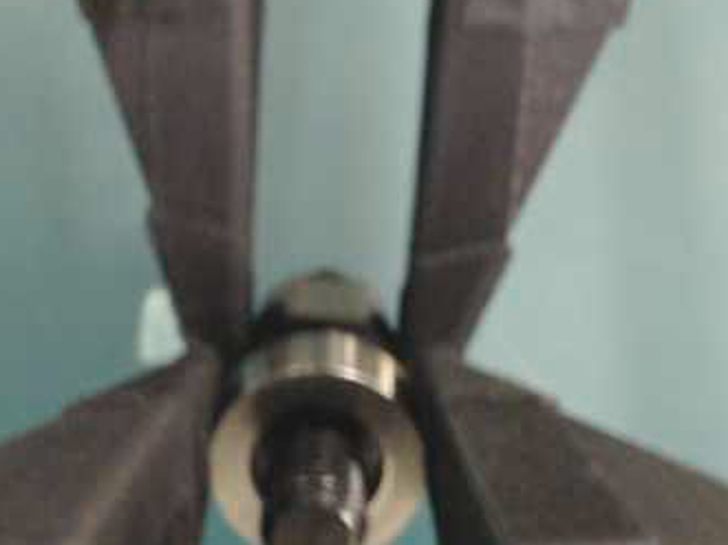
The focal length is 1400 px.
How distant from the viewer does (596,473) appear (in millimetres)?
103

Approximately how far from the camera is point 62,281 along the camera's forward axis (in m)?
0.238

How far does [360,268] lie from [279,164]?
0.026 meters

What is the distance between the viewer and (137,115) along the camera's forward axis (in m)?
0.146

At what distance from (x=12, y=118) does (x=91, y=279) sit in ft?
0.119

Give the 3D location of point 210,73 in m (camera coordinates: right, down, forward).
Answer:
(-0.016, -0.020, 0.145)

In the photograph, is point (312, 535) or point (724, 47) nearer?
point (312, 535)

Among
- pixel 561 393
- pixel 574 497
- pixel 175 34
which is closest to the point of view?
pixel 574 497

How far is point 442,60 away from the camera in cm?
14.4

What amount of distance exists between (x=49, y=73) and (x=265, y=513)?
13.1 centimetres

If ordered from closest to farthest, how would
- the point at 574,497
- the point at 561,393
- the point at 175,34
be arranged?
the point at 574,497
the point at 175,34
the point at 561,393

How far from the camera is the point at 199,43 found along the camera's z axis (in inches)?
5.65

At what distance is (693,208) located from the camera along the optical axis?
0.264 m

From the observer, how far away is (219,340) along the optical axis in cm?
16.5

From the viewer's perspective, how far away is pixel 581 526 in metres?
0.090

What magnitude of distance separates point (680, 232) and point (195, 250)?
134mm

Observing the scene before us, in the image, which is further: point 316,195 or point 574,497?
point 316,195

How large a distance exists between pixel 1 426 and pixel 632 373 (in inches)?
4.22

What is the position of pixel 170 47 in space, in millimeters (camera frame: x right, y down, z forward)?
(-20, -23, 144)

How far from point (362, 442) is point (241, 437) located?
0.014m

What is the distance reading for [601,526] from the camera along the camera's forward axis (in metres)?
0.090

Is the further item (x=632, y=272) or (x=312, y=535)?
(x=632, y=272)

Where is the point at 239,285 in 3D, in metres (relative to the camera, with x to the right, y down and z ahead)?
(-0.015, 0.002, 0.164)
